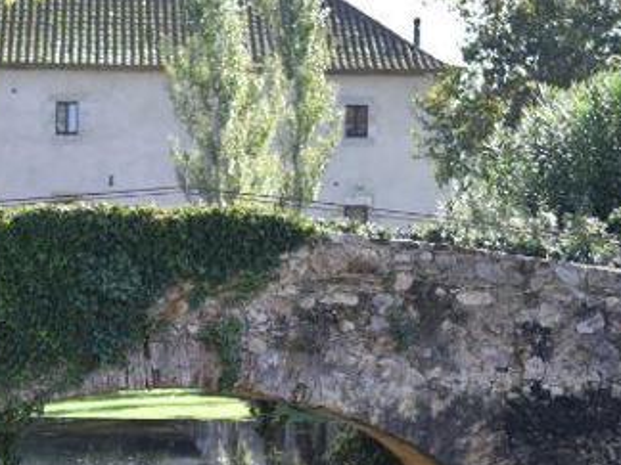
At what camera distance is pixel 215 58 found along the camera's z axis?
129 ft

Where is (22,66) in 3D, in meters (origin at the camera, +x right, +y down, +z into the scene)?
(-6.34, -3.68, 42.37)

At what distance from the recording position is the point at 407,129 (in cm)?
4481

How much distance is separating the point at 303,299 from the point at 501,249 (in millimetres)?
2457

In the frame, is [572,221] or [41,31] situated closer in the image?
[572,221]

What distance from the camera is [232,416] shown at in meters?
36.6

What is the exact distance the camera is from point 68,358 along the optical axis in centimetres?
1411

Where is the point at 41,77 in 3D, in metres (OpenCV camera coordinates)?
(-5.97, -3.46, 42.77)

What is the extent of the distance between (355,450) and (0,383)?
17.6 ft

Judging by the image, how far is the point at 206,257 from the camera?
14289mm

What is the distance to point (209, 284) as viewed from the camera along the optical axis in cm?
1431

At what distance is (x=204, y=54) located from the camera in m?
39.5

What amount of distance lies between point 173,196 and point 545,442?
90.1 ft

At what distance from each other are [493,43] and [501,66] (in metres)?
0.39

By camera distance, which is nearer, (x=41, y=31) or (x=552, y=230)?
(x=552, y=230)

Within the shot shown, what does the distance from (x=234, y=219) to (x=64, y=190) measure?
94.9 ft

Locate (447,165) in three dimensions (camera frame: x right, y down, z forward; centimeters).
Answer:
(232, -114, 3331)

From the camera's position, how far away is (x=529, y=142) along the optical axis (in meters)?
20.9

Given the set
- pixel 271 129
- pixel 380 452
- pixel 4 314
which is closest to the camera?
pixel 4 314

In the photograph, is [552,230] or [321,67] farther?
[321,67]

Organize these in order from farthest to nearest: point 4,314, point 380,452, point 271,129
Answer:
point 271,129 → point 380,452 → point 4,314

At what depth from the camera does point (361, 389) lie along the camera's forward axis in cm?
1472

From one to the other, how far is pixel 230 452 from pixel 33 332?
1924 cm
